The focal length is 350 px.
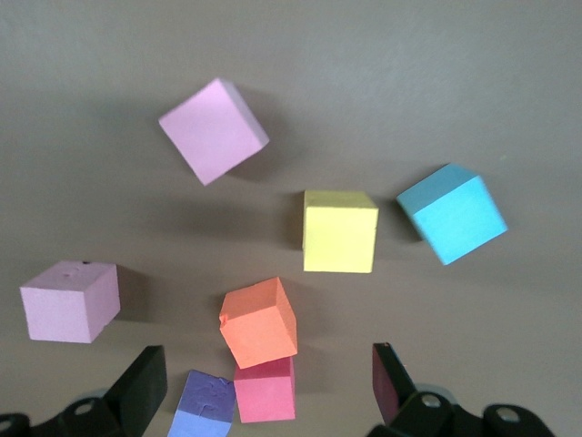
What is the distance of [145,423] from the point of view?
0.125 metres

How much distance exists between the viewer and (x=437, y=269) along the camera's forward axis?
14.89 inches

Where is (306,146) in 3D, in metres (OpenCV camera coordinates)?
(0.012, -0.071, 0.339)

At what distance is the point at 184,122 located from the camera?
0.907ft

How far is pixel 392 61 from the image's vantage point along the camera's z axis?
313 mm

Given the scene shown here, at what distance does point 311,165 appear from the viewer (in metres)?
0.345

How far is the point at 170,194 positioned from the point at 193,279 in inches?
3.84

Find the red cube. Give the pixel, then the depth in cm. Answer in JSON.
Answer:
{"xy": [264, 390], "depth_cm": 36.3}

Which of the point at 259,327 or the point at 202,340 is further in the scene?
the point at 202,340

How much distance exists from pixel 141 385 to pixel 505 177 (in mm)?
358

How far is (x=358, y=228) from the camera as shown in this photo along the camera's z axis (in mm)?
298

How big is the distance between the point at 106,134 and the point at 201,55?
12.0 centimetres

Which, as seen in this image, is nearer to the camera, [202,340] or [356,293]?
[356,293]

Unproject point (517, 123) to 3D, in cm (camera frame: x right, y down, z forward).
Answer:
(21.1, -9.1, 32.8)

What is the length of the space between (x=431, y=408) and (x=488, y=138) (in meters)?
0.305

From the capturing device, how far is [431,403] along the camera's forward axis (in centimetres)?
10.1

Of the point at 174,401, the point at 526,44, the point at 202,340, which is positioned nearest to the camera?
the point at 526,44

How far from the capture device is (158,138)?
0.340m
